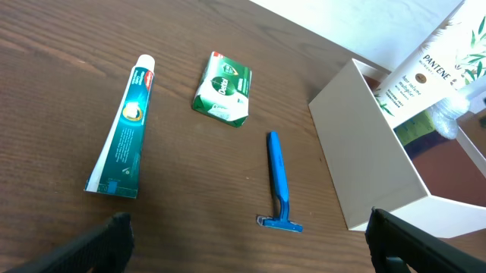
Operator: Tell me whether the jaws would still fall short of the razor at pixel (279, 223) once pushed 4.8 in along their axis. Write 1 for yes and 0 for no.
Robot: 0
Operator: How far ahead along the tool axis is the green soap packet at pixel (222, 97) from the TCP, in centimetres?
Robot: 18 cm
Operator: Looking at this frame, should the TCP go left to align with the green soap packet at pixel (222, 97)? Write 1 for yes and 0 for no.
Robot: 1
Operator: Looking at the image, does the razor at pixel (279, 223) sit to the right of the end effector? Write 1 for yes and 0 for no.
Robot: 1
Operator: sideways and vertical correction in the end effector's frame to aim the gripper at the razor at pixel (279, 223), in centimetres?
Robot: 3 cm to the right; 9 cm down
